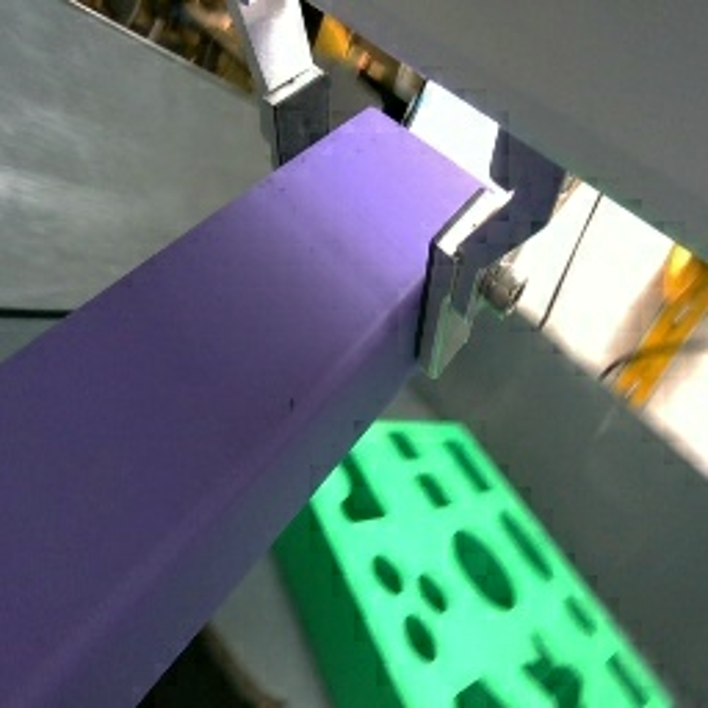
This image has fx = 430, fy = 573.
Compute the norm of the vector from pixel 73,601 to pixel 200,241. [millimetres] 71
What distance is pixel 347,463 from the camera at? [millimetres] 323
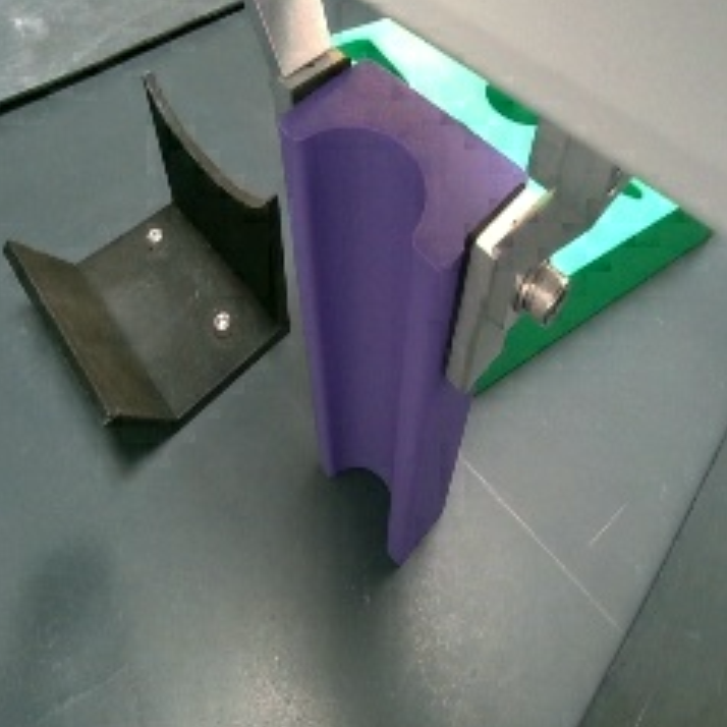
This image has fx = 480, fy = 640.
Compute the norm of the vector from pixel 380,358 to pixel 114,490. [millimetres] 144
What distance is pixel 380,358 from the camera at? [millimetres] 202
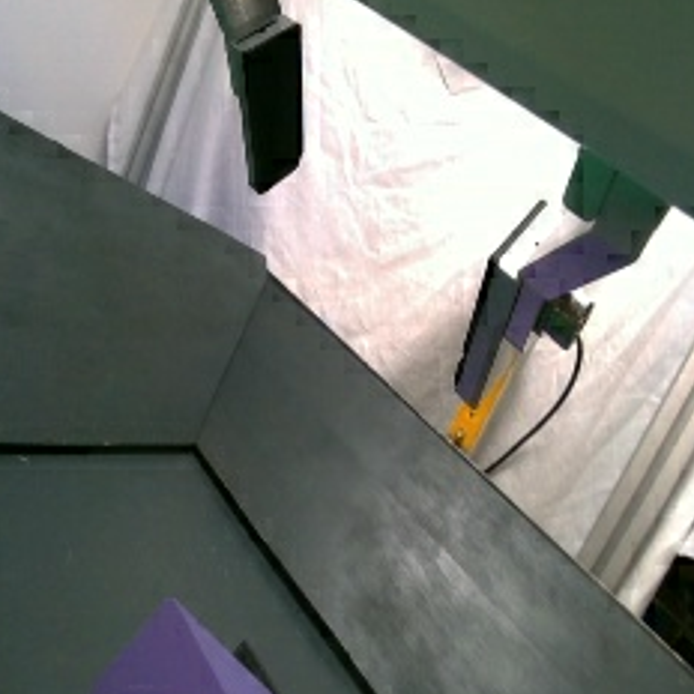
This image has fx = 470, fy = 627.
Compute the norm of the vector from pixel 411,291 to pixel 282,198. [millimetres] 266
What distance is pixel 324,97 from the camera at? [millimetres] 780
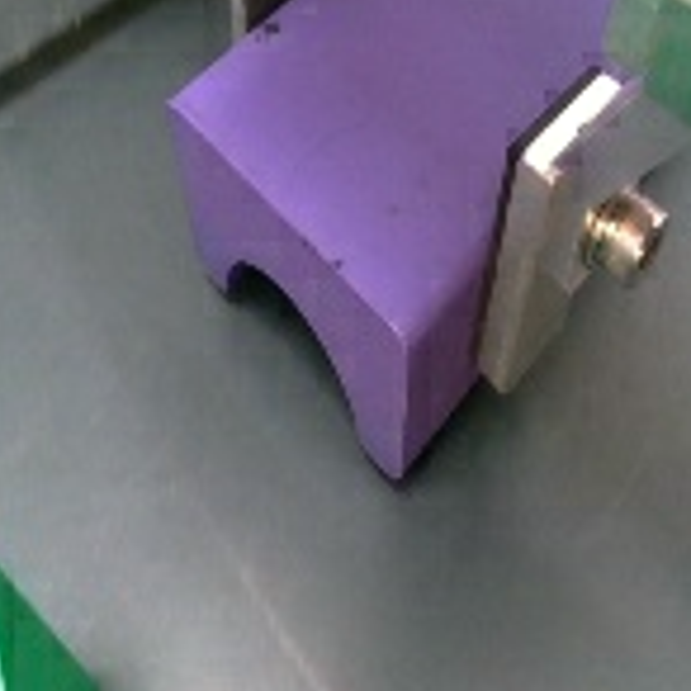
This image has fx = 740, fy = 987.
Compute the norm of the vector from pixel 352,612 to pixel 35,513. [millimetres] 63
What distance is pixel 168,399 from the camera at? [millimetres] 152
